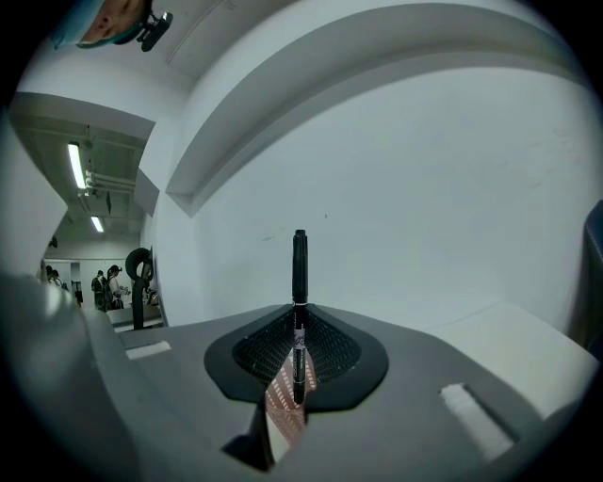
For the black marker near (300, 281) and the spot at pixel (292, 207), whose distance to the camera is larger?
the spot at pixel (292, 207)
